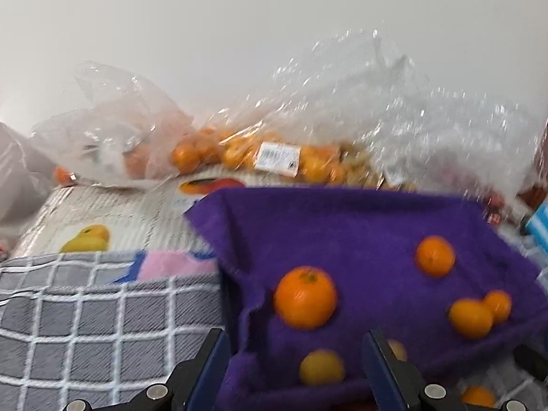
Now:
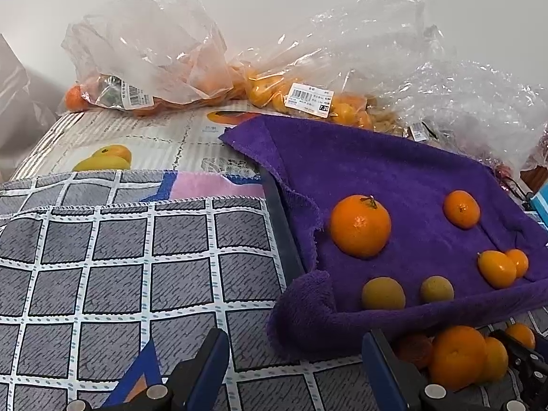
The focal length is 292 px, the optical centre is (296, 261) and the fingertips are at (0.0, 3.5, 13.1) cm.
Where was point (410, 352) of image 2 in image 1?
out of view
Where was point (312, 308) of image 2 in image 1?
[235, 391]
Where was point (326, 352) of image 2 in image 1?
out of view
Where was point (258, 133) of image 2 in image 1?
[214, 210]
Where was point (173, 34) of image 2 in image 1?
[131, 119]
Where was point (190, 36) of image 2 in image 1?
[148, 118]
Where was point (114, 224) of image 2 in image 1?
[93, 304]
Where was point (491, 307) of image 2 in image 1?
[461, 360]
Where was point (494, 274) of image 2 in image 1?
[465, 326]
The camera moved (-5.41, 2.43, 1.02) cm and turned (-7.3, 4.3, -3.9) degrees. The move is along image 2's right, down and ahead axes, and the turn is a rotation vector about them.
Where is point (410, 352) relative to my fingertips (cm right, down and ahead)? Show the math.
Match in image 1: out of view, so can't triangulate
Depth by eye ~ 15.3 cm
Right of the camera ~ 6.6 cm
Down from the camera ~ 5.2 cm
From the fingertips = (right, down, depth) - fingertips = (6.6, 5.2, 15.3) - (0.0, 3.5, 13.1) = (6.6, 1.7, 2.2) cm
Between the fingers? no
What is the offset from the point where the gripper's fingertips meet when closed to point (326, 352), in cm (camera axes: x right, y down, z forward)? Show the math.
Match in image 1: out of view, so can't triangulate
Depth by eye ~ 14.5 cm
Right of the camera ~ 1.6 cm
Down from the camera ~ 4.7 cm
From the fingertips = (right, down, depth) - fingertips = (1.6, 4.7, 14.5) - (0.0, 3.5, 13.1) = (1.6, 1.2, 1.4) cm
Between the fingers? maybe
